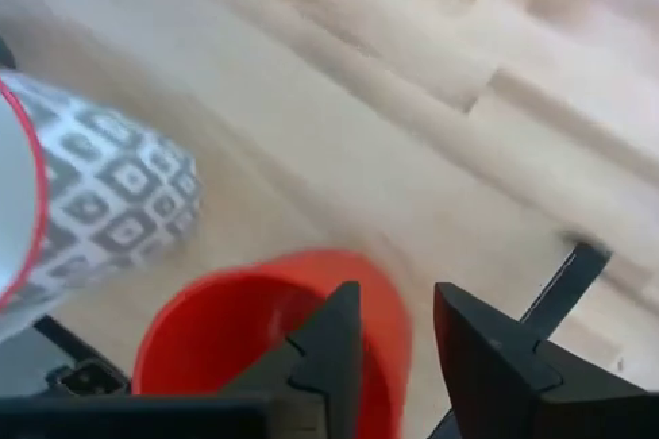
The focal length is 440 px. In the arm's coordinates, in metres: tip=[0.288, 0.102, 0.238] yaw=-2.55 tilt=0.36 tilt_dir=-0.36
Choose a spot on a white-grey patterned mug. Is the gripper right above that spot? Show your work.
White-grey patterned mug: pixel (66, 184)
Going straight down, the gripper lands at: (436, 251)
Error right in the image ≈ -0.107 m
Error up in the image ≈ 0.030 m
Image right, in the arm's axes = (cos(yaw), sin(yaw)) = (cos(-2.55), sin(-2.55)) = (-0.830, -0.558)
Image up, in the arm's axes = (-sin(yaw), cos(yaw)) = (0.558, -0.830)
Move = error right × image right + error up × image up = -0.107 × (-0.830, -0.558) + 0.030 × (0.558, -0.830) = (0.106, 0.035) m
Target = tip + move = (0.288, 0.102) + (0.106, 0.035) = (0.394, 0.137) m
Length of the move = √(0.106² + 0.035²) = 0.112 m
Lined up (within 0.02 m)? 0.112 ≥ 0.02, so no
